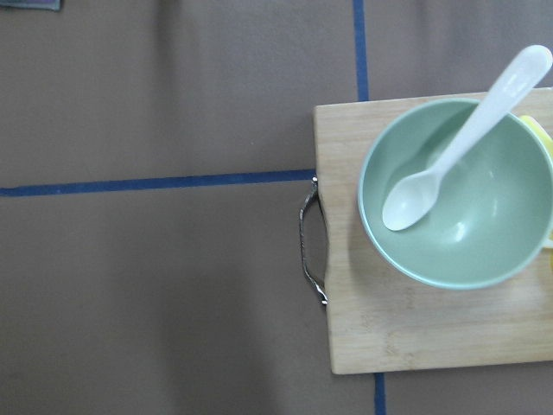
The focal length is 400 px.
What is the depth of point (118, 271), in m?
0.371
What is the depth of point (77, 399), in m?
0.367
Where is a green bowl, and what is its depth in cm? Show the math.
Position in the image: (486, 226)
Opposite edges: (455, 98), (455, 288)
Size in pixels = 288 − 98 = 190 px
Real size ≈ 13.4 cm
Depth = focal length × real size ÷ size in pixels = 400 × 13.4 ÷ 190 = 28.2 cm
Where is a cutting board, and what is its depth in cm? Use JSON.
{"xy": [392, 322], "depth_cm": 34.8}
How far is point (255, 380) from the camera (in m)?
0.363
